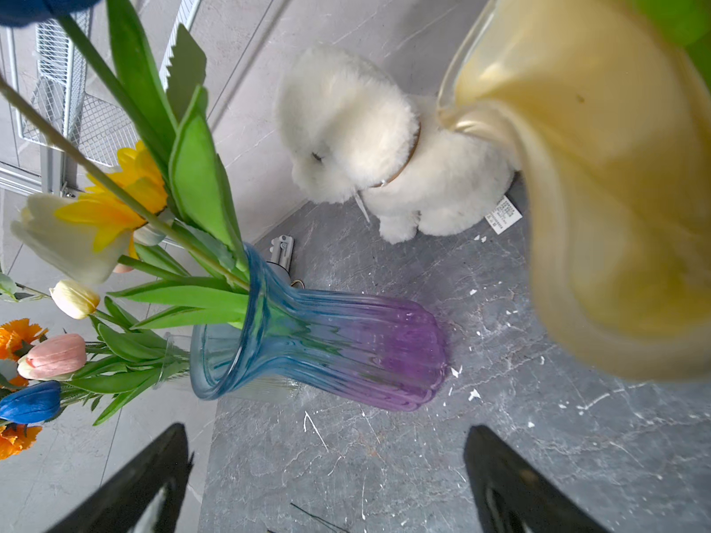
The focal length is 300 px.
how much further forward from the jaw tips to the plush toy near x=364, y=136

Around 15.6 centimeters to go.

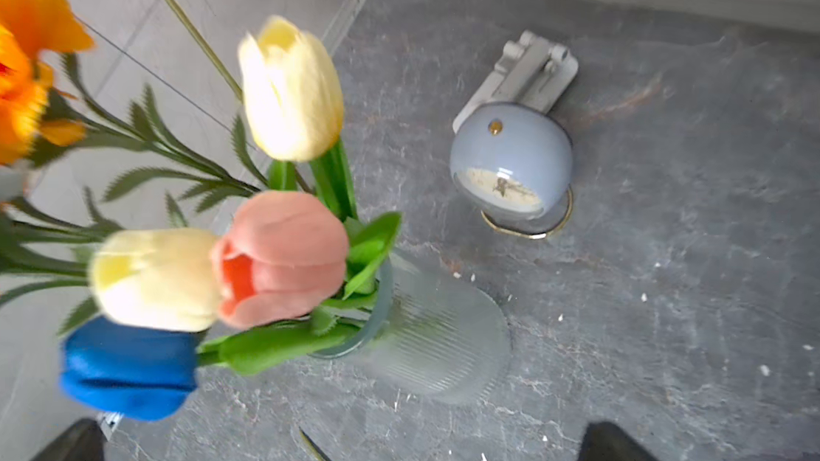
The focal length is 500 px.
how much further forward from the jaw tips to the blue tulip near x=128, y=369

Around 5.0 centimeters to go.

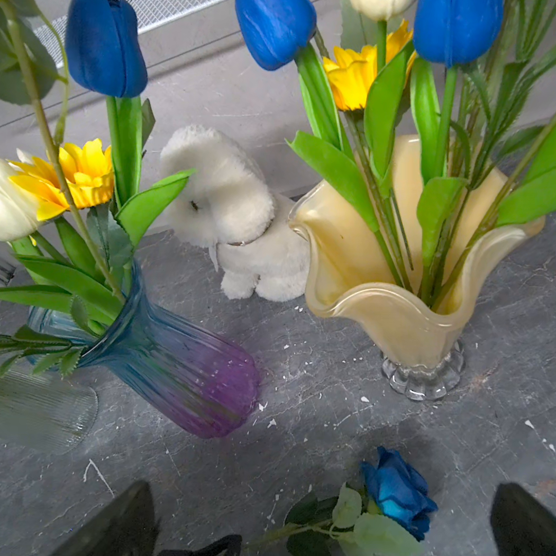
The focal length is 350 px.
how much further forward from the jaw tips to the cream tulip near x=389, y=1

Around 11.4 centimeters to go.

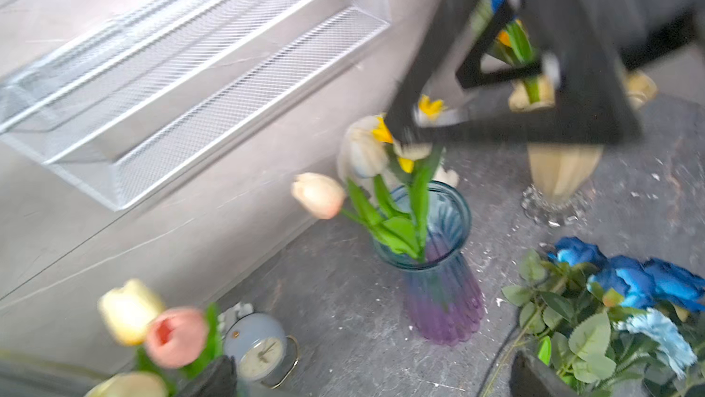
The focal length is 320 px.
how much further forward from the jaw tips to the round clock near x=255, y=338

Around 26.0 centimeters to go.

